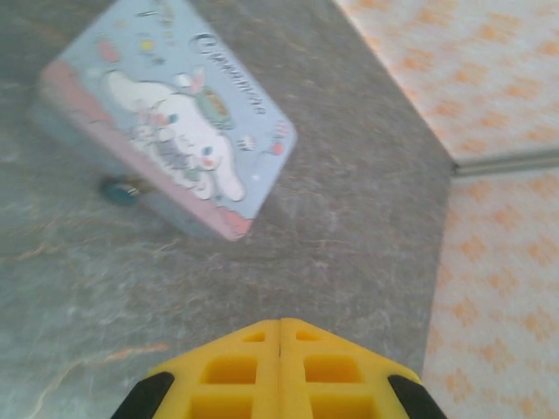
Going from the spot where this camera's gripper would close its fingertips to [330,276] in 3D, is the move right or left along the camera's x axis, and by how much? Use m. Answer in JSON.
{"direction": "right", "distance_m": 0.075}

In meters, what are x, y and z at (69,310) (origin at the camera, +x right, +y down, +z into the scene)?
(-0.159, 0.077, 0.262)

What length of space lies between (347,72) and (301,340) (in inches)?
20.08

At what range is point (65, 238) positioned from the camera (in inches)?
10.35

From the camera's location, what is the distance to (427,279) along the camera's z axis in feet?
2.192

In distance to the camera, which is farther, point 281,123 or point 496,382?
point 496,382

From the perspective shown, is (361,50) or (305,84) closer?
(305,84)

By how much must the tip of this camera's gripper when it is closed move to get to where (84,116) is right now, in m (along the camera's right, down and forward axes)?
(-0.118, -0.092, 0.114)

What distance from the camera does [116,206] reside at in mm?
289

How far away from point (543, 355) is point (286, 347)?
0.730 m

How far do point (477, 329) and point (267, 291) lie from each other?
0.520 metres

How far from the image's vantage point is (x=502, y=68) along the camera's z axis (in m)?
0.566

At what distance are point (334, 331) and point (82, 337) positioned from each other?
0.319 metres

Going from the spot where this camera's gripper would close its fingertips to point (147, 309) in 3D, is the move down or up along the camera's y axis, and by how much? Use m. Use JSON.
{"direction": "down", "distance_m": 0.053}

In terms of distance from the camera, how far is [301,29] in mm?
455

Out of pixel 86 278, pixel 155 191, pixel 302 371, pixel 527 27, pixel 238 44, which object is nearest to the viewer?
pixel 302 371

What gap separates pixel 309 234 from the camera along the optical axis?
17.61 inches

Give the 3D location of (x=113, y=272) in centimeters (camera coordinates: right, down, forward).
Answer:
(-13.5, 5.2, 28.5)

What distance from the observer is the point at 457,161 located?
819 millimetres

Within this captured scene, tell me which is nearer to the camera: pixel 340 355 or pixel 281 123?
pixel 340 355

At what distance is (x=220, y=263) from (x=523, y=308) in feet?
2.003

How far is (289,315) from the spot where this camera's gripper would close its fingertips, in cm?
33.7

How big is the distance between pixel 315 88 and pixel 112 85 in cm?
30.8

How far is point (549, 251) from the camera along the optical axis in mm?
649

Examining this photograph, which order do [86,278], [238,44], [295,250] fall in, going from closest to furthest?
[86,278], [238,44], [295,250]

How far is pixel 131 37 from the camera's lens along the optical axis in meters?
0.228

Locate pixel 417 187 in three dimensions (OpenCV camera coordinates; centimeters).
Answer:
(27.5, -4.4, 65.9)
